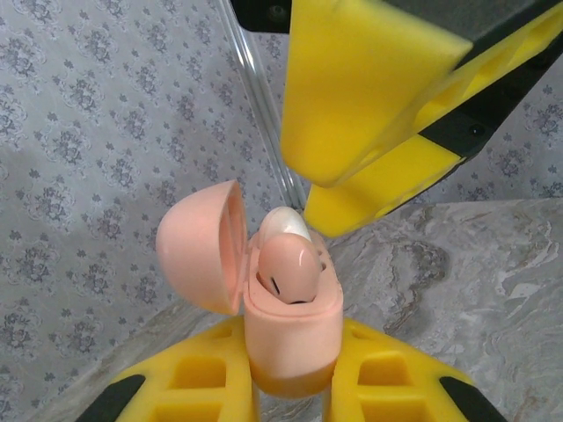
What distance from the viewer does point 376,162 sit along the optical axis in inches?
5.41

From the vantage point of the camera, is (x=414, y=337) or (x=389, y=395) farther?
(x=414, y=337)

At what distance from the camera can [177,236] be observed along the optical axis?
0.227 feet

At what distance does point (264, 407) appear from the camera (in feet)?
1.102

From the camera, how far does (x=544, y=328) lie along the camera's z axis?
1.037 feet

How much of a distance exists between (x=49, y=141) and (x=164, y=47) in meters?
0.278

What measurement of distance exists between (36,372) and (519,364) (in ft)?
1.878

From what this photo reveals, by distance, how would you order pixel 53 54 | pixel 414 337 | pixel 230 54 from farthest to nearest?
pixel 230 54, pixel 53 54, pixel 414 337

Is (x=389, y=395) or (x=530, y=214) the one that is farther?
(x=530, y=214)

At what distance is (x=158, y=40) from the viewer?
0.630 m

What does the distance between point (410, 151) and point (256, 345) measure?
0.339ft

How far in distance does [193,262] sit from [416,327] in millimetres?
357

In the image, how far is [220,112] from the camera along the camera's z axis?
0.738m

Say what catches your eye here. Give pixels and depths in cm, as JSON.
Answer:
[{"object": "case", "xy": [290, 326], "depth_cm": 6.1}]

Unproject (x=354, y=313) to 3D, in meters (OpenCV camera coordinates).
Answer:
(0.083, 0.124, 0.421)

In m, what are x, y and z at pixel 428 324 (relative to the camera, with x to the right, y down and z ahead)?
(0.152, 0.121, 0.365)

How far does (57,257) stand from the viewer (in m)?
0.491

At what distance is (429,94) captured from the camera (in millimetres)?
59
